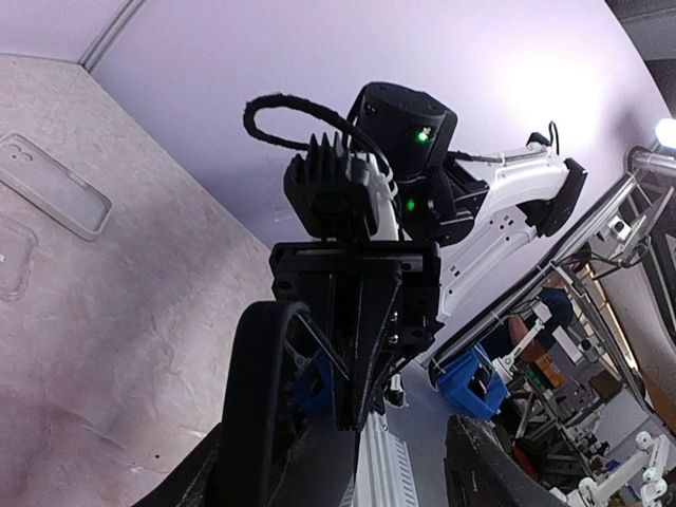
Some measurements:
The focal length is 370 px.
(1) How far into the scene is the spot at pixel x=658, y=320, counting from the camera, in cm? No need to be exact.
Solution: Approximately 333 cm.
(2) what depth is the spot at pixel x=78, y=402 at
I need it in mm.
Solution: Roughly 190 mm from the viewpoint.
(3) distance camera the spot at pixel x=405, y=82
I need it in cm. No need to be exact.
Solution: It's 64 cm away.
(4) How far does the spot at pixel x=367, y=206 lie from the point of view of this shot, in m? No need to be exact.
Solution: 0.16 m or so.
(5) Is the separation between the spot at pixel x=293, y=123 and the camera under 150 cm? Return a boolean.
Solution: true
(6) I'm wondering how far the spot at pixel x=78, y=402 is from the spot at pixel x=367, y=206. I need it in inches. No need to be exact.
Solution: My estimate is 9 in.
